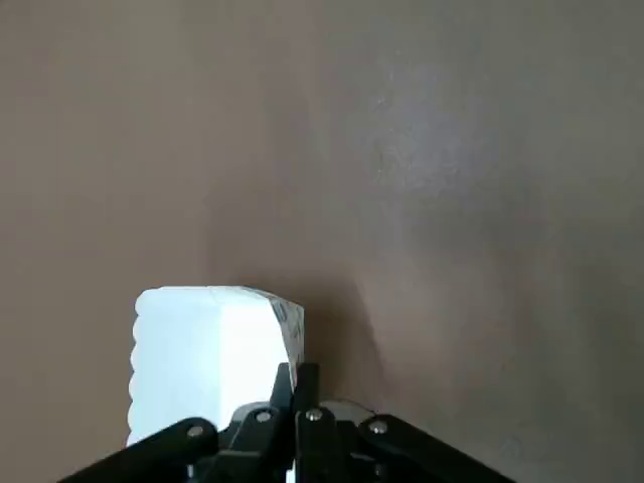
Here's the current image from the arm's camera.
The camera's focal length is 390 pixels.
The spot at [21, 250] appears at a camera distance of 29.1 centimeters.
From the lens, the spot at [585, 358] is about 15.0 centimeters away.
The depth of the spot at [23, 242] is 29.0 centimeters.
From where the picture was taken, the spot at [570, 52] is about 14.4 centimeters away.
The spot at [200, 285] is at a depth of 22.4 centimeters.
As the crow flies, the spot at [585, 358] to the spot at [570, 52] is 11.7 centimeters.
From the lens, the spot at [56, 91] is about 26.1 centimeters away.
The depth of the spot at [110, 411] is 26.5 centimeters.
